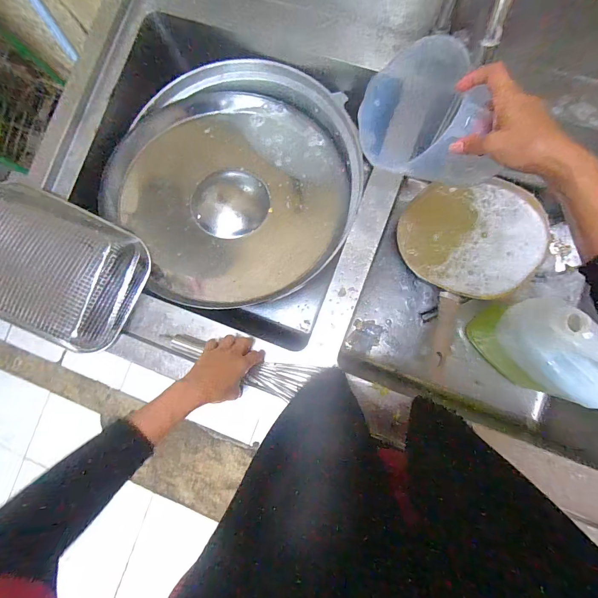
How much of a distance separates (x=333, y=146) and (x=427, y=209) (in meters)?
0.276

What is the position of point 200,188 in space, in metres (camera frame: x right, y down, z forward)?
(-0.200, -0.224, 0.667)

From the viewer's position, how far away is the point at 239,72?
665 millimetres

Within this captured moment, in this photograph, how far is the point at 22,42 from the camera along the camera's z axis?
115.7 cm

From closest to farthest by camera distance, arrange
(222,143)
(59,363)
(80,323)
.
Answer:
1. (80,323)
2. (222,143)
3. (59,363)

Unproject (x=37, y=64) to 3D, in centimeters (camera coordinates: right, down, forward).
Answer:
(-101.3, -90.7, 127.4)

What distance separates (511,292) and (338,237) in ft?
1.417

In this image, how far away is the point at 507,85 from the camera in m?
0.313

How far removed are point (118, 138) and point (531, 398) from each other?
3.446 feet

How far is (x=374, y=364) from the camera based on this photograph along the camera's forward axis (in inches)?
32.52

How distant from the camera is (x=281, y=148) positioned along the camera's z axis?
2.258 feet

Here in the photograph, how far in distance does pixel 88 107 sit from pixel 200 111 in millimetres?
206

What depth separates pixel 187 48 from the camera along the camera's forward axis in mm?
659

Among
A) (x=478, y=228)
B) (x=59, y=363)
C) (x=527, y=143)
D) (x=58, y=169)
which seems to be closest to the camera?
(x=527, y=143)

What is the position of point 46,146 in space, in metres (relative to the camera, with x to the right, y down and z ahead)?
(-0.448, -0.271, 0.583)

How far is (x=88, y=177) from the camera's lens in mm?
603

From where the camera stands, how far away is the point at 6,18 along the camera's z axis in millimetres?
1073

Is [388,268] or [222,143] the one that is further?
[388,268]

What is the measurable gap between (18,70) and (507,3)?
169.5 cm

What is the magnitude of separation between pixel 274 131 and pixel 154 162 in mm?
253

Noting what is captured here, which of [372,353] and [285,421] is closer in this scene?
[285,421]

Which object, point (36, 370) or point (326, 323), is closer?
point (326, 323)

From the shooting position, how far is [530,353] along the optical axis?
0.588 meters
